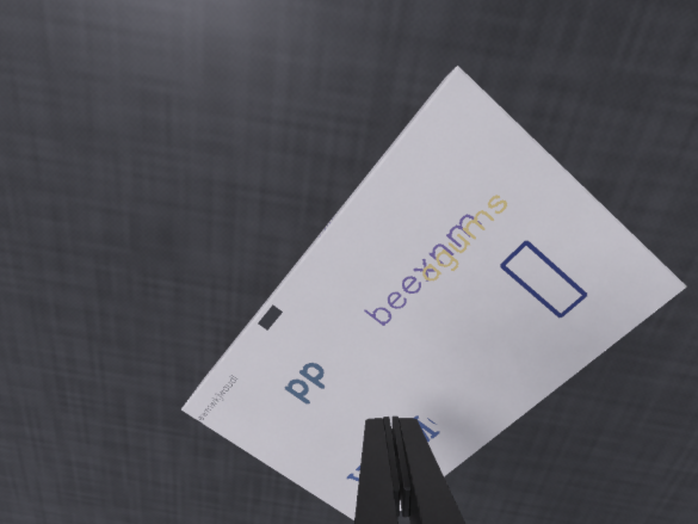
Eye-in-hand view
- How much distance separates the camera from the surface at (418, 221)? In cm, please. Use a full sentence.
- The image puts the surface at (418, 221) at a depth of 11.1 cm.
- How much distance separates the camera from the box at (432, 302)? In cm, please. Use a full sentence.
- The image puts the box at (432, 302) at a depth of 11.9 cm.
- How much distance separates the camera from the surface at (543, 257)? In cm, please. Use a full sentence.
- The image puts the surface at (543, 257) at a depth of 11.1 cm.
